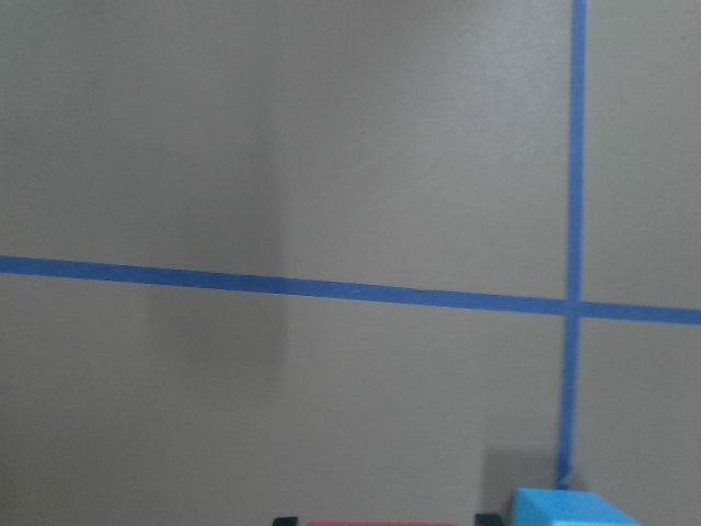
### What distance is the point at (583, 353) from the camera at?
~12.6 in

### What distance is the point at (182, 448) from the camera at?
~11.7 in

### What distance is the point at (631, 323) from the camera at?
~12.7 in

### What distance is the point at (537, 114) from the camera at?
~13.0 in

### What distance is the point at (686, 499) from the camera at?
~12.4 in

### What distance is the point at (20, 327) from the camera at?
~11.7 in

